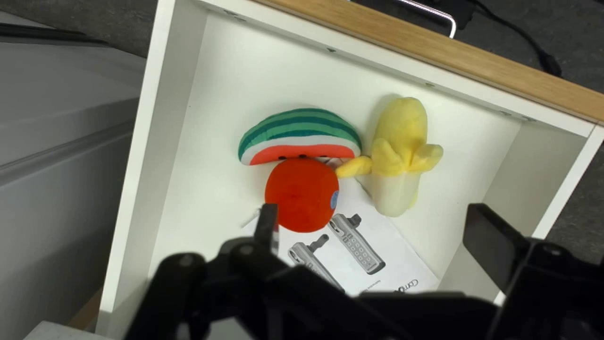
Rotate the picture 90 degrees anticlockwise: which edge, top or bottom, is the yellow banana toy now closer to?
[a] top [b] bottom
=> [a] top
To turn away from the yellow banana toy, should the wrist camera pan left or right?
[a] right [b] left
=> [b] left
